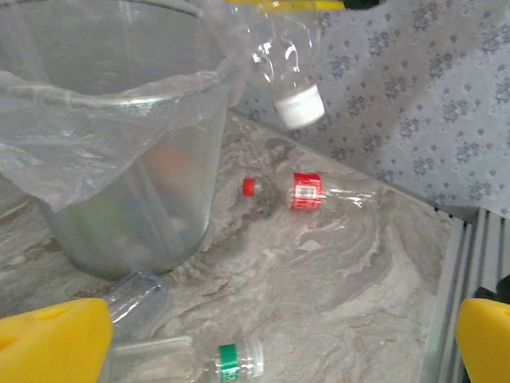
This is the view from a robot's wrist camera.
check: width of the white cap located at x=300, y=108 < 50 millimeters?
Yep.
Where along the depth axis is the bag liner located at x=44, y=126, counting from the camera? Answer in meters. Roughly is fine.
I'd say 0.26 meters.
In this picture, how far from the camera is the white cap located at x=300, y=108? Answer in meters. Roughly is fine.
It's about 0.23 meters away.
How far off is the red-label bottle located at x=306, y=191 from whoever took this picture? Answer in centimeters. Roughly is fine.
Close to 56 centimeters.
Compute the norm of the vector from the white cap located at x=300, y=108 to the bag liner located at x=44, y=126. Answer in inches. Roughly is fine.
That's roughly 8 inches.
